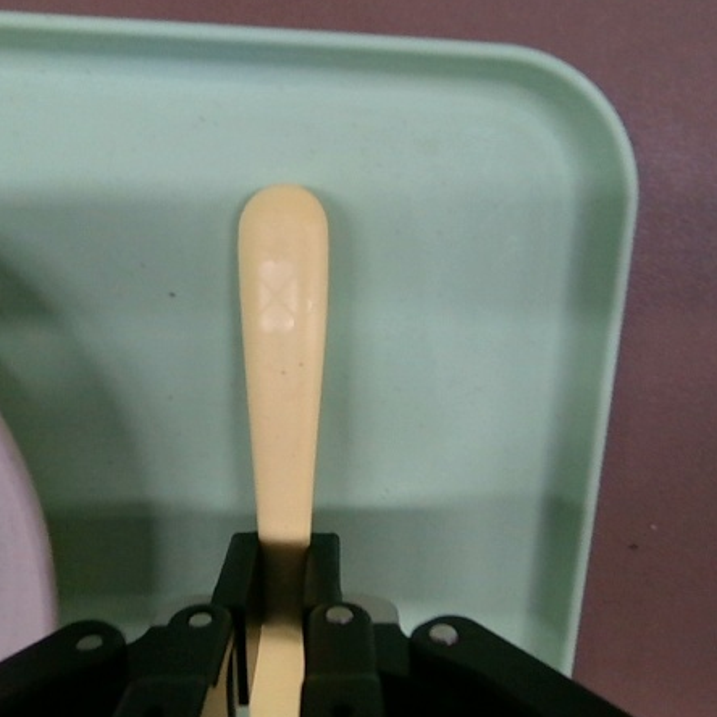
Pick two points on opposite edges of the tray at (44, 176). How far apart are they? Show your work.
True size ≈ 14.0 cm
Opposite edges: (188, 591), (226, 28)
Size in the image = sqrt((226 - 188)^2 + (591 - 28)^2) = 564 px
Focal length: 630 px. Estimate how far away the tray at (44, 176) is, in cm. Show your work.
Depth = focal length * true size / size in the image = 630 * 14.0 / 564 = 15.6 cm
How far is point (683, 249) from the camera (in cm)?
15.7
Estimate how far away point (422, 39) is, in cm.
14.6
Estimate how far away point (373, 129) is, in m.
0.147
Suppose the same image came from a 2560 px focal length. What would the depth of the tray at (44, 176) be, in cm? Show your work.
Depth = focal length * true size / size in the image = 2560 * 14.0 / 564 = 63.5 cm
